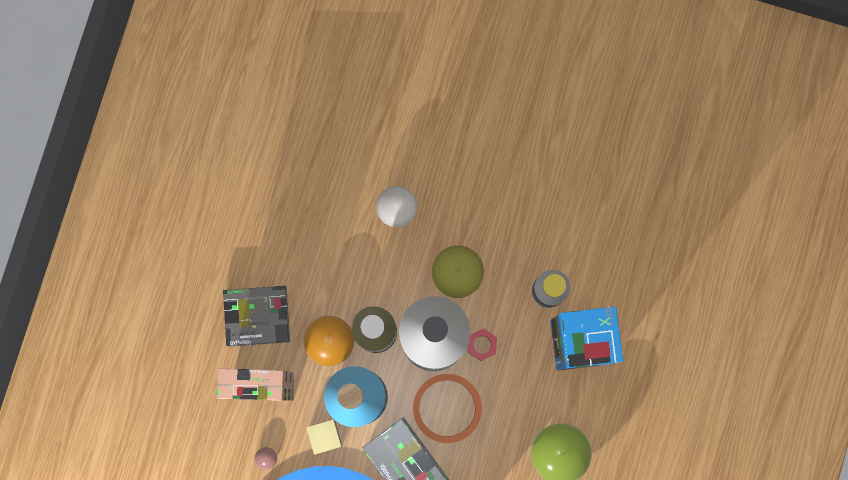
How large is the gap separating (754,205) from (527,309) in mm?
347

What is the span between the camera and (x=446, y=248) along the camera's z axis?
213.1 cm

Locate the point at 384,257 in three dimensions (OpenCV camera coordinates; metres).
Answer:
(-0.055, 0.024, 2.170)

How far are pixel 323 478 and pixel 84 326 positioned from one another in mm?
390

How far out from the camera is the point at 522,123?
2189 millimetres

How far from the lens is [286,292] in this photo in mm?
2154

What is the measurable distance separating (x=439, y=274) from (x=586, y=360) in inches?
9.95

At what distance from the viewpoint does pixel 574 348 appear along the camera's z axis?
1.973m

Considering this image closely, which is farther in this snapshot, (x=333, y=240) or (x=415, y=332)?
(x=333, y=240)

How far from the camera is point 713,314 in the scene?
2.162 metres

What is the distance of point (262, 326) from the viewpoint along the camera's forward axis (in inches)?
83.94

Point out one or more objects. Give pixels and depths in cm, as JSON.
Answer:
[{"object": "bottle", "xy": [434, 333], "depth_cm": 184.9}]

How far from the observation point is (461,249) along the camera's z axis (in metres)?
2.117

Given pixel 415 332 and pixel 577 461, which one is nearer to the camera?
pixel 415 332

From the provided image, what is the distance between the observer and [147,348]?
2157mm

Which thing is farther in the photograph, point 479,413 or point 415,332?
point 479,413

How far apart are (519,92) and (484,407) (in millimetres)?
441

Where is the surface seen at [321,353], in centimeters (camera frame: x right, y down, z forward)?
(-13.7, 15.2, 209.8)
